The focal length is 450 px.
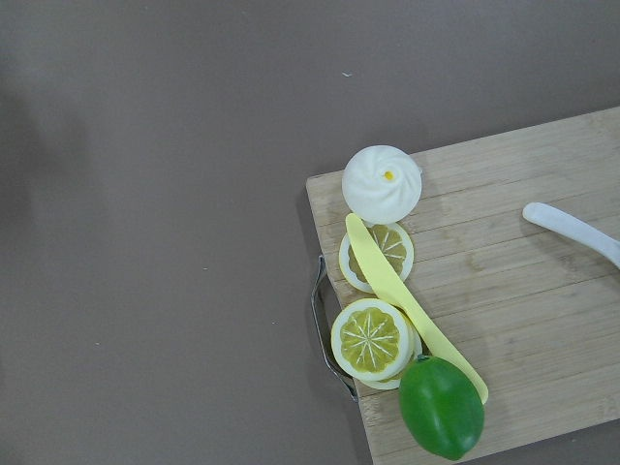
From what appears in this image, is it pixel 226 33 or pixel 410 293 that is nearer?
pixel 410 293

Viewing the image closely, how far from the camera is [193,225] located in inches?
14.54

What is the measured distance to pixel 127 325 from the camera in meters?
0.360

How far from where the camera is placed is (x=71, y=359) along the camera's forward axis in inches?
13.99

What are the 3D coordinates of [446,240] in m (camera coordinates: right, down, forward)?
(0.108, 0.004, 0.360)

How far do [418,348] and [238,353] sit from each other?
14.0 centimetres

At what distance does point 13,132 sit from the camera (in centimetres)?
37.4

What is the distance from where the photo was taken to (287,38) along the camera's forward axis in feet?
1.276

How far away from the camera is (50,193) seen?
0.370 metres

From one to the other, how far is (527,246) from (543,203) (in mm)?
38

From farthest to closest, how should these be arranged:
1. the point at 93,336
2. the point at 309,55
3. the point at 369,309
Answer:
1. the point at 309,55
2. the point at 93,336
3. the point at 369,309

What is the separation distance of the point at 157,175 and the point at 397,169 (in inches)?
7.70

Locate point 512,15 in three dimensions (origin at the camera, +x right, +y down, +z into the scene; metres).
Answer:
(0.178, -0.193, 0.395)

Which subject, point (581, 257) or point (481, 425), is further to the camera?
point (581, 257)

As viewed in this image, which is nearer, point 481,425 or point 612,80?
point 481,425

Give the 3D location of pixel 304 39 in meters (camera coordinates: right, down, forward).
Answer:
(-0.005, -0.169, 0.389)

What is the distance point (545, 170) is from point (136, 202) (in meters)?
0.337

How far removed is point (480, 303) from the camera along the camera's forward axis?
0.355 meters

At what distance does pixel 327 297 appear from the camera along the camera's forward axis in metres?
0.367

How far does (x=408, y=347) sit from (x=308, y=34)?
0.896 ft

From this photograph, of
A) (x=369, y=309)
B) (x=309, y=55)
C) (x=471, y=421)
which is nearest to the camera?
(x=471, y=421)

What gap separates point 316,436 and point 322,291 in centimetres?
11.3

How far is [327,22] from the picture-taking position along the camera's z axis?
1.284ft
